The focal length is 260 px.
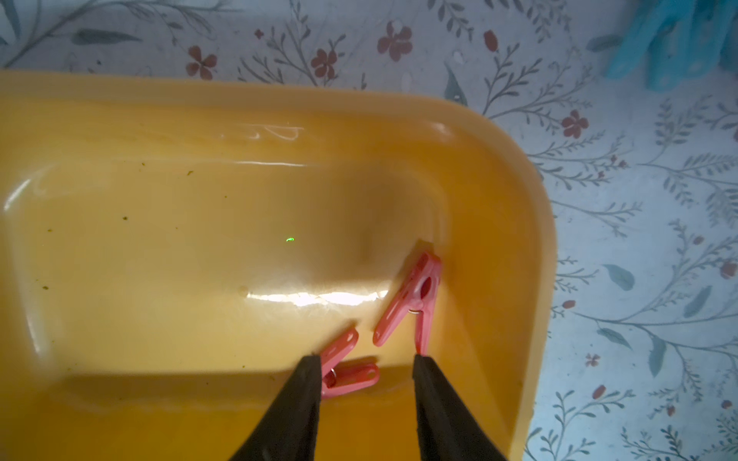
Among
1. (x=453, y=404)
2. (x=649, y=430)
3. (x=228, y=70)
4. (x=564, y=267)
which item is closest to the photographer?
(x=453, y=404)

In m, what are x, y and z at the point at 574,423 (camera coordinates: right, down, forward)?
(0.146, 0.129, 0.180)

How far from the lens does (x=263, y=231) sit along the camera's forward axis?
136mm

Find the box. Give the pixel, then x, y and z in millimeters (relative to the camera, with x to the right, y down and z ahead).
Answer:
[539,240], at (54, 4, 81)

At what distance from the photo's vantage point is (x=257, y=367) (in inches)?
5.96

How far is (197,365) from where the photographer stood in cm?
14.9

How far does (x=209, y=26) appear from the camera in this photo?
0.119 metres

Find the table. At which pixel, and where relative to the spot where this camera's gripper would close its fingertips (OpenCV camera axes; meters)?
[639,199], offset (0.160, -0.065, 0.056)

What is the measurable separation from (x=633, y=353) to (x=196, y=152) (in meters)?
0.289

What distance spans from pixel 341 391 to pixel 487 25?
196 mm

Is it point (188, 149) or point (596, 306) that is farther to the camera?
point (596, 306)

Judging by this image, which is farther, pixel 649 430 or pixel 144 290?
pixel 649 430

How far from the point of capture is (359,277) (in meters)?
0.144

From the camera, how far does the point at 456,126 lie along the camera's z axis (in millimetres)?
72

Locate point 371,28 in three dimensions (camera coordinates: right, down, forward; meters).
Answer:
(0.003, -0.089, 0.124)

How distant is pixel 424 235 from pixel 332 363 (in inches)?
3.26

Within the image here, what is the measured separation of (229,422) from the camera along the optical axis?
0.481 feet

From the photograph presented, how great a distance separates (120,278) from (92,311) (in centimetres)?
2.4

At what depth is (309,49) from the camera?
0.407ft
